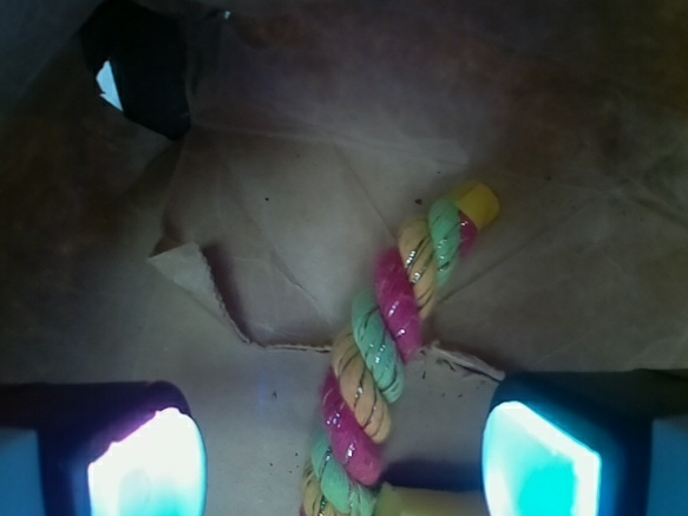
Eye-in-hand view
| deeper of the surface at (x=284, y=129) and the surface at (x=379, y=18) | The surface at (x=284, y=129). |
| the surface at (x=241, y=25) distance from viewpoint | 0.087 m. |
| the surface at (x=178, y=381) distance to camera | 0.109 m. |
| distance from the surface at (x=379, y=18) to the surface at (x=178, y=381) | 0.106 m. |
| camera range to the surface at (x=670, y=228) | 0.103 m. |
